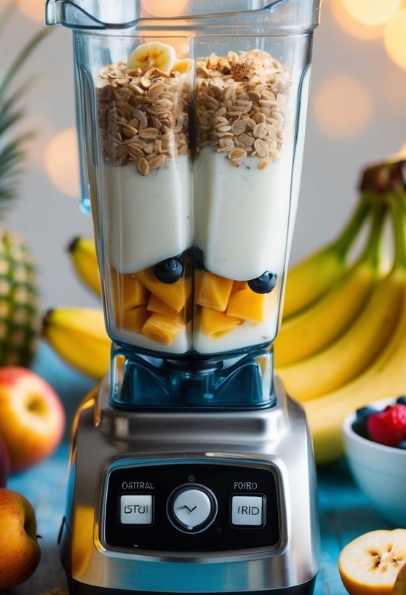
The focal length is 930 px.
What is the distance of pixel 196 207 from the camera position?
73 centimetres

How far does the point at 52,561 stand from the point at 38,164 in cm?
120

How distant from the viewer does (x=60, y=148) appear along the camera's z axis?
6.35ft

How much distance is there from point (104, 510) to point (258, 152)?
0.31 meters

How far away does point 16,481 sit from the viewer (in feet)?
3.49

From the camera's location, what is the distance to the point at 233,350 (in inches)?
31.1

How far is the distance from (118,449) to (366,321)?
48cm

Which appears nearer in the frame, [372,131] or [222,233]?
[222,233]

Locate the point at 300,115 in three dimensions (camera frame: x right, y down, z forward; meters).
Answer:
(0.08, -0.15, 0.77)

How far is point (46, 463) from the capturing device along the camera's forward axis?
1.11 meters

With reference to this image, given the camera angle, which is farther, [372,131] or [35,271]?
[372,131]

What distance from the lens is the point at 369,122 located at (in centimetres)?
191

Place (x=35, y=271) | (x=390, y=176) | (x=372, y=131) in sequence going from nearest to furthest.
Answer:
(x=390, y=176) < (x=35, y=271) < (x=372, y=131)

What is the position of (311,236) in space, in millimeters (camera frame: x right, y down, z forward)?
(233, -131, 2001)

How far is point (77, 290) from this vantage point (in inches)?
81.6

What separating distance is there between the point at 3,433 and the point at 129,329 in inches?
13.7

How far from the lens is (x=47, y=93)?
189cm

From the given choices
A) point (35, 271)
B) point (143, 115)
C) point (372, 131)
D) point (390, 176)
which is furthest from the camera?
point (372, 131)

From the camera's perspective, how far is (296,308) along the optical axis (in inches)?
49.8

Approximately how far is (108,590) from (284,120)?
1.30ft

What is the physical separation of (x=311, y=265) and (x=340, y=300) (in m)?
0.08

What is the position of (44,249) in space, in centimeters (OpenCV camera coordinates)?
(-34, -10, 201)
